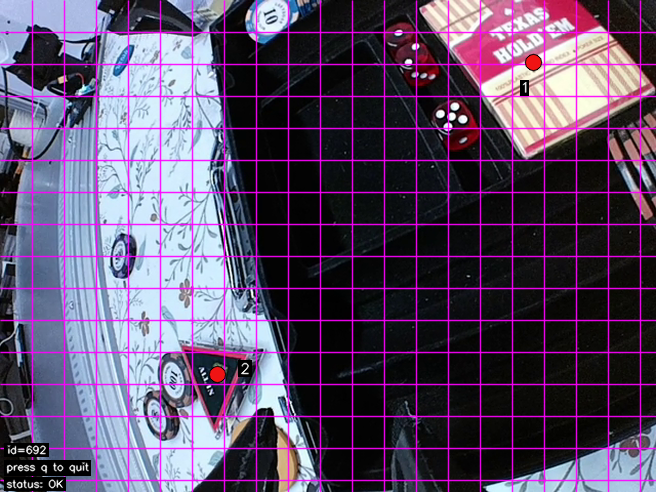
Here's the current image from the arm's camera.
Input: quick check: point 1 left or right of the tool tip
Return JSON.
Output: {"answer": "right"}
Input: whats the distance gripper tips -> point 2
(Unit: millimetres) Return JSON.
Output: {"answer_mm": 116}
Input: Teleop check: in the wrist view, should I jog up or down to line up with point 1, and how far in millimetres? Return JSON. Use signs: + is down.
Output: {"down_mm": -106}
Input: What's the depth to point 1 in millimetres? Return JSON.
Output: {"answer_mm": 108}
